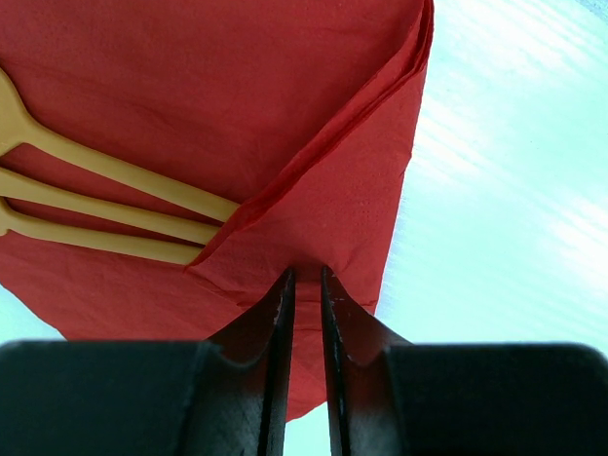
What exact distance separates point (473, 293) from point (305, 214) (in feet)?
0.271

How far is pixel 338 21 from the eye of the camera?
0.364ft

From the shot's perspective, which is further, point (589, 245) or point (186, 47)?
point (589, 245)

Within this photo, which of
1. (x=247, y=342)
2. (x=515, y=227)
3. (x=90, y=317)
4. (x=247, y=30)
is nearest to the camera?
(x=247, y=342)

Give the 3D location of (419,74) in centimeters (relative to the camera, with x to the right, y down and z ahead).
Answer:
(3.4, -4.5, 11.1)

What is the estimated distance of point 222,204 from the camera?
0.449ft

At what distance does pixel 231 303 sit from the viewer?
157mm

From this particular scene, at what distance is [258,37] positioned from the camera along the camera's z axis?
0.114 meters

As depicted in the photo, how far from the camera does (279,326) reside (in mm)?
90

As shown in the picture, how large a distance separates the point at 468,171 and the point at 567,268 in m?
0.063

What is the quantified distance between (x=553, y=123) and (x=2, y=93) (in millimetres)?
181

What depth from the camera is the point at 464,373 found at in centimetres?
3.2

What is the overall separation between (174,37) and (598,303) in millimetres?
193

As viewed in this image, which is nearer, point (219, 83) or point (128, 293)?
point (219, 83)

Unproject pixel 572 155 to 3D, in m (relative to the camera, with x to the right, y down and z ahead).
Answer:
(0.094, -0.025, 0.130)

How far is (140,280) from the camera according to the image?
15.6cm

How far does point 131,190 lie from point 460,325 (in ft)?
0.482

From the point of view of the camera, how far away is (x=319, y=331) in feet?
0.527

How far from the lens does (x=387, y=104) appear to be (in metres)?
0.114

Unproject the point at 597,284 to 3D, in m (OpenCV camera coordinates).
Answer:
(0.122, 0.023, 0.154)

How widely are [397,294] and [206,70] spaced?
0.368ft

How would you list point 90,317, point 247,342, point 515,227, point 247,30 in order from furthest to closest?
point 90,317
point 515,227
point 247,30
point 247,342

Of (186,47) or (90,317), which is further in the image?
(90,317)
